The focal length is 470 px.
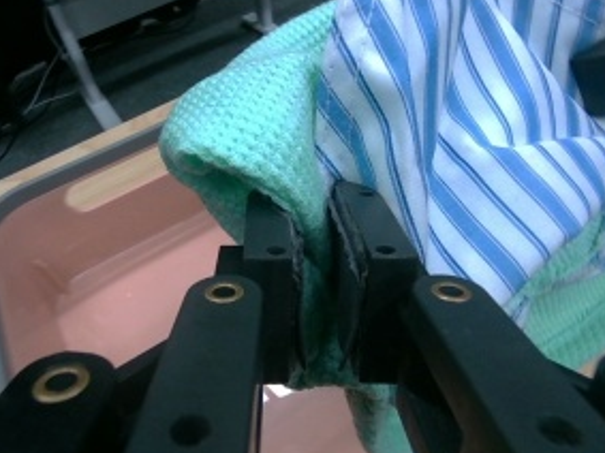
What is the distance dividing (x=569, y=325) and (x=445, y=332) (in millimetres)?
105

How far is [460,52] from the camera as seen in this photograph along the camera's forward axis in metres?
0.118

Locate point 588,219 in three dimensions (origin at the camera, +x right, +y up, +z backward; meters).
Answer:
(0.064, 0.002, -0.107)

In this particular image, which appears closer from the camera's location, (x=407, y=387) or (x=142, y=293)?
(x=407, y=387)

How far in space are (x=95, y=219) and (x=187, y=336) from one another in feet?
0.946

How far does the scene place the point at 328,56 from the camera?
9.7 centimetres

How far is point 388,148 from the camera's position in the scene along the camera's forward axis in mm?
101

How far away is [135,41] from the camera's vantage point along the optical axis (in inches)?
80.47

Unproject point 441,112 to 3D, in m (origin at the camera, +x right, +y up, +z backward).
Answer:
(0.033, 0.028, -0.114)

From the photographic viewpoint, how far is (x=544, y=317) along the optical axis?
13.7 centimetres

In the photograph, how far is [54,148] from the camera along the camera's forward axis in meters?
1.560

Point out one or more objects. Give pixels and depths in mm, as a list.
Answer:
- green waffle cloth (246,122): 92 mm
- blue-and-white striped cloth (486,133): 114 mm

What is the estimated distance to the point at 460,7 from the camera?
114 millimetres

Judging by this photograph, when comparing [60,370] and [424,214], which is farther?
[424,214]

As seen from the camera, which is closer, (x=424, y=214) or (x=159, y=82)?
(x=424, y=214)

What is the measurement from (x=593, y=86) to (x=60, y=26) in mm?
1721

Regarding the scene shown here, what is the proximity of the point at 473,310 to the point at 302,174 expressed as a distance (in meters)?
0.042

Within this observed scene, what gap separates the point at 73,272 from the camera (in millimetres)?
332
